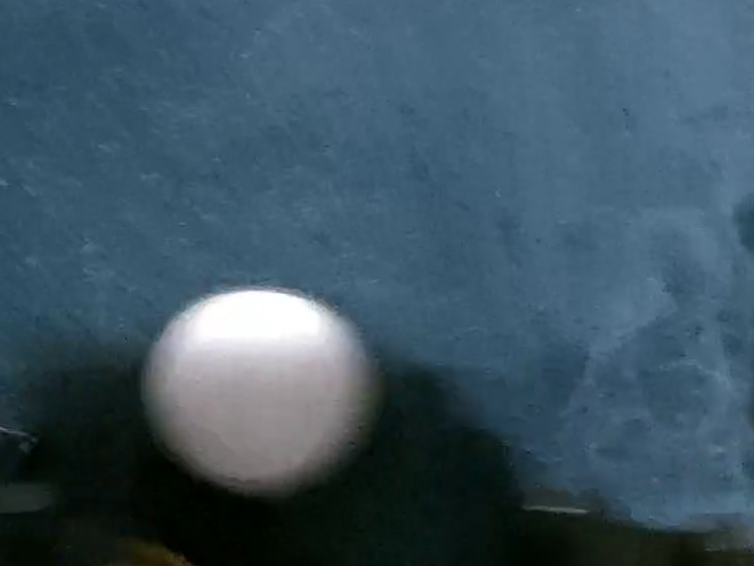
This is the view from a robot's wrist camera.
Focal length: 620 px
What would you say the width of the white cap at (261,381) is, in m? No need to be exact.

0.04 metres.

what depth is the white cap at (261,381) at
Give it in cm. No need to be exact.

11 centimetres.

